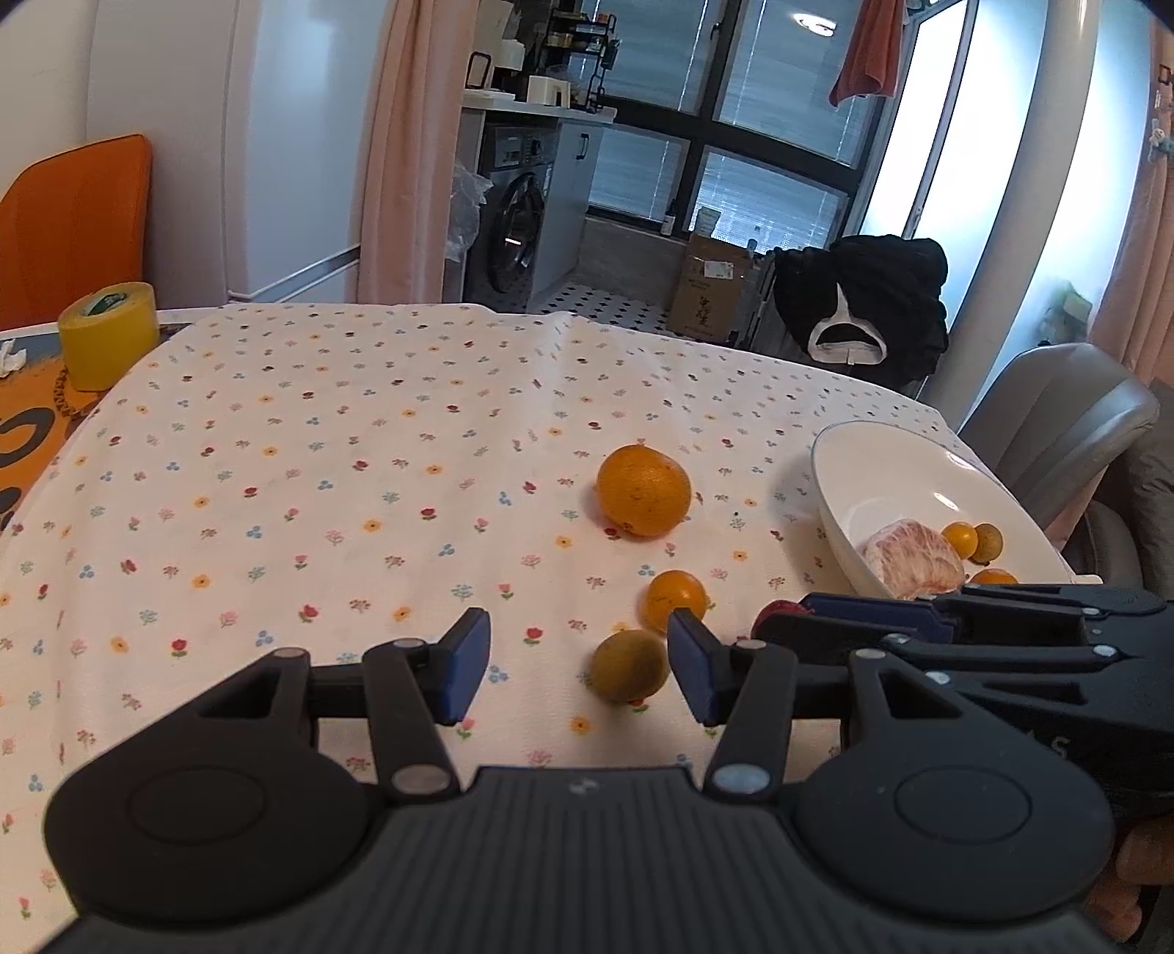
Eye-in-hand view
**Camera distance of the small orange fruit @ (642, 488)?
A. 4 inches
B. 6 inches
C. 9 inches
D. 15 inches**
C. 9 inches

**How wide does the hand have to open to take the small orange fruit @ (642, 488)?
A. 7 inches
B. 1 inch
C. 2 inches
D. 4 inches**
C. 2 inches

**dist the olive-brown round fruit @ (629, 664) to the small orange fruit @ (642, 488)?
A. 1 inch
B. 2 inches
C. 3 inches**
C. 3 inches

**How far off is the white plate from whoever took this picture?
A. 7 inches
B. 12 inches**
B. 12 inches

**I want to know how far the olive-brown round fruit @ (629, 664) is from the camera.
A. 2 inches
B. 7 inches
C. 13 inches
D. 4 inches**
B. 7 inches

